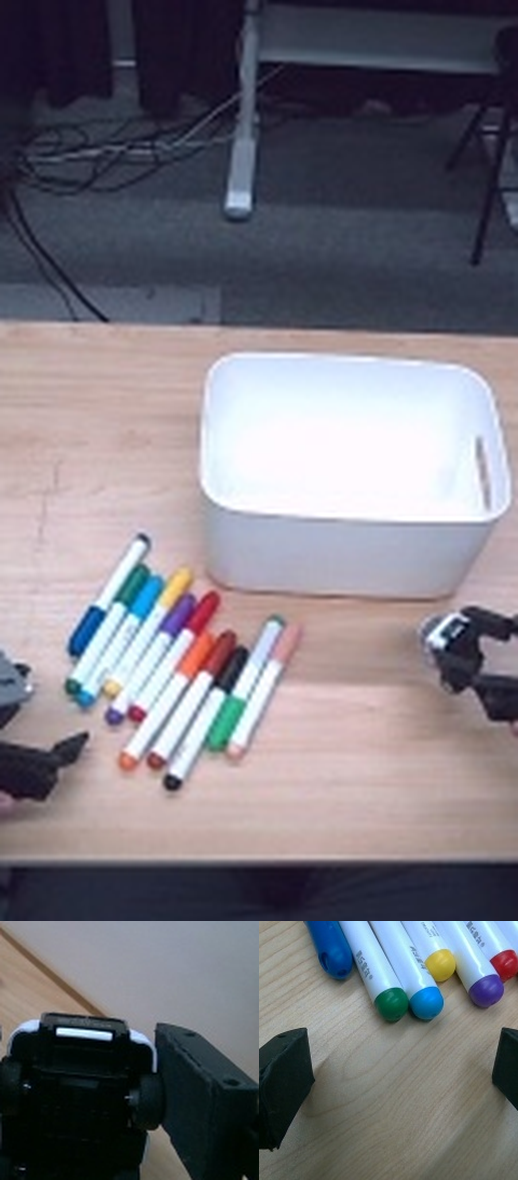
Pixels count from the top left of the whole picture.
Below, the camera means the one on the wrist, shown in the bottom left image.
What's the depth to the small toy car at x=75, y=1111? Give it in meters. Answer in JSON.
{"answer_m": 0.093}
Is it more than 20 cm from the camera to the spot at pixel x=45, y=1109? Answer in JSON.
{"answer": false}
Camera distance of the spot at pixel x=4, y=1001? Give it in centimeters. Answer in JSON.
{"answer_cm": 21.4}
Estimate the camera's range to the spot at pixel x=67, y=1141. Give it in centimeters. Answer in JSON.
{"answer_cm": 9.5}
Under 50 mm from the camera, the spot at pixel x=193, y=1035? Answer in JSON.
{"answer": false}
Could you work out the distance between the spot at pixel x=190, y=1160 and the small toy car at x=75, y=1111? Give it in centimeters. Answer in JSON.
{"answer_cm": 2.8}
